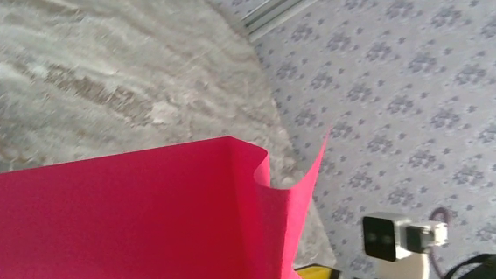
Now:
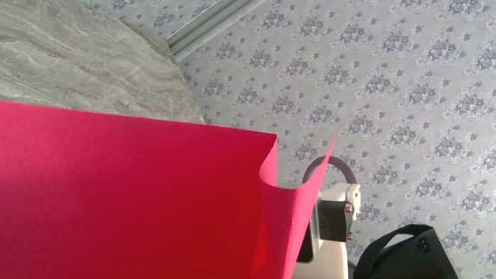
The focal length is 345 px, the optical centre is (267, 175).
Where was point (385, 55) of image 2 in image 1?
[483, 42]
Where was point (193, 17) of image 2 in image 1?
out of view
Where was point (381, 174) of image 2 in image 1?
[464, 174]
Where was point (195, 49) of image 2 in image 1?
[270, 29]
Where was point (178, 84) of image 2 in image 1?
[253, 66]
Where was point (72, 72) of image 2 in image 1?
[159, 50]
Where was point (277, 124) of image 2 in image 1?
[351, 113]
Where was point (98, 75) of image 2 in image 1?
[181, 55]
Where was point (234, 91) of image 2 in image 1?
[307, 75]
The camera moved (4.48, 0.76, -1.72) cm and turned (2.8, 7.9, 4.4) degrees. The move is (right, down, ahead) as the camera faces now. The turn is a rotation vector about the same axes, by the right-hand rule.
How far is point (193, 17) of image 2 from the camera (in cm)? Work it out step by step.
Match in image 1: out of view, so can't triangulate
Estimated depth ≈ 75.6 cm
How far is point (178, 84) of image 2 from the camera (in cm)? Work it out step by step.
Match in image 1: (253, 66)
Lens distortion: small
Corrected for the turn = (253, 66) rotated by (-2.8, -7.9, -4.4) degrees = (198, 86)
Shift in x = 198 - 178 = 20 px
Pixels from centre = 198 - 267 = -69 px
Depth = (focal length * move right - pixels from centre * move ahead) / shift = (345 * 4.48 - (-69) * (-1.72)) / 20 = (1545.6 - 118.68) / 20 = 1426.92 / 20 = 71.3 cm
